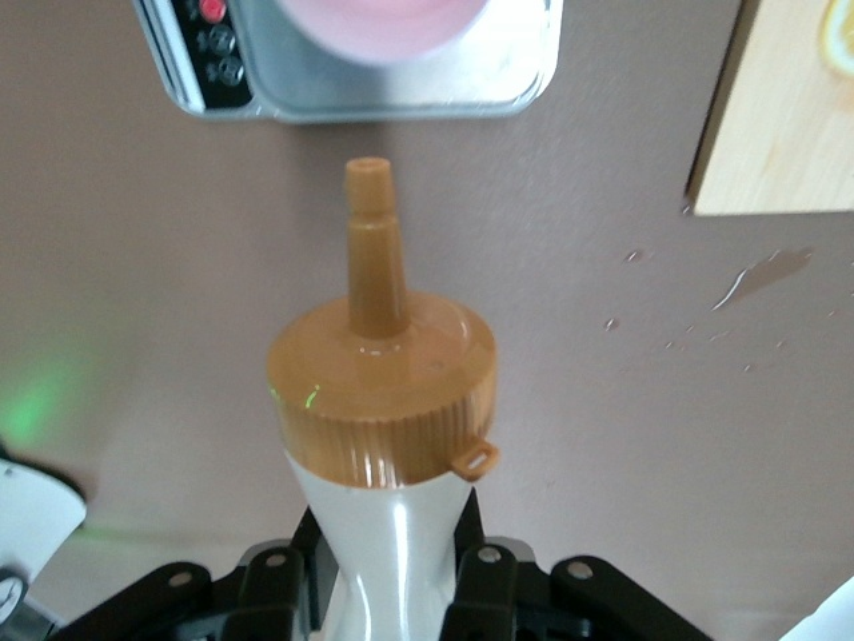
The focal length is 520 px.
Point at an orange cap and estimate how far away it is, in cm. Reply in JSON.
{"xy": [380, 374], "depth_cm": 11.0}
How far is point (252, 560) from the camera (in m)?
0.12
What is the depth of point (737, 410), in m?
0.46
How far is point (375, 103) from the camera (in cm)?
26.0
